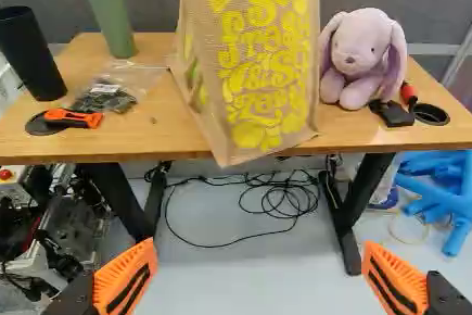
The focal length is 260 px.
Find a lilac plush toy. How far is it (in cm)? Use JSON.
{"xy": [362, 49], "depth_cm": 51.4}
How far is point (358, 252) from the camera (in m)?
1.116
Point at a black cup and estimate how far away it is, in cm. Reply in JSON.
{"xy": [13, 25], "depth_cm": 45.8}
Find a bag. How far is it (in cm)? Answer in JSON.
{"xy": [244, 65], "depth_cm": 37.2}
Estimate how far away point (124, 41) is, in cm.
69.9
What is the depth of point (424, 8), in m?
0.940
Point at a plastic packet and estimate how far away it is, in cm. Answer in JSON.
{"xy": [119, 87], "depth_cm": 58.1}
